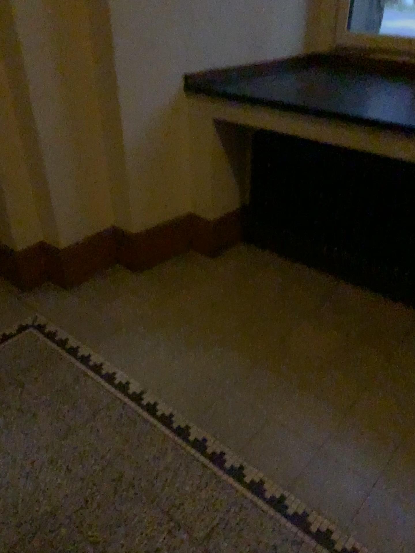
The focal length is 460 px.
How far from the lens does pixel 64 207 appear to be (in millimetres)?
2270

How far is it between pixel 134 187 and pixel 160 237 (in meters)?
0.33

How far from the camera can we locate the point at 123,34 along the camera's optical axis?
1.97 meters

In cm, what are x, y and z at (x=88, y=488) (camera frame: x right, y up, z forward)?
(-37, -69, 146)

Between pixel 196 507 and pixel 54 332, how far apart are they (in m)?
1.06

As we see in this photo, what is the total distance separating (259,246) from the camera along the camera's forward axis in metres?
2.72

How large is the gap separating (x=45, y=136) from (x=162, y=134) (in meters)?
0.57

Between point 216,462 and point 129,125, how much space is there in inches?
60.4

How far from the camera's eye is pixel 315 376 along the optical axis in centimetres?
186

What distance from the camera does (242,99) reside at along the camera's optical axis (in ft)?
7.60

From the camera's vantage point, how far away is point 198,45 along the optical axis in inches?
88.3

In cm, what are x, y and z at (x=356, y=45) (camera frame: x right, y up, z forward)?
(91, 136, 279)

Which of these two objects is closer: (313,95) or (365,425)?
(365,425)

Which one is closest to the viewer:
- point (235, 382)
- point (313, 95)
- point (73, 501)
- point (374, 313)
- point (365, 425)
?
point (73, 501)

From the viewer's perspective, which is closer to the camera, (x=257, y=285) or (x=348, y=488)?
(x=348, y=488)

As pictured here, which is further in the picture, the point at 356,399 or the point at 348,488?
the point at 356,399

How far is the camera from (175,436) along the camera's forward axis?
1.62m

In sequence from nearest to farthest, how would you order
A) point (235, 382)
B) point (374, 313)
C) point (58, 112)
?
point (235, 382) < point (58, 112) < point (374, 313)

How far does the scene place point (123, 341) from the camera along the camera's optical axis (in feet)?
6.71

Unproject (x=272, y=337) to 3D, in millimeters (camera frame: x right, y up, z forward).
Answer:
(294, -297, 2062)

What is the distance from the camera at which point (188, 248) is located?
270 centimetres

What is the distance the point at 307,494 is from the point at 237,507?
0.22 m

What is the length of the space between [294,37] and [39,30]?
1486 millimetres
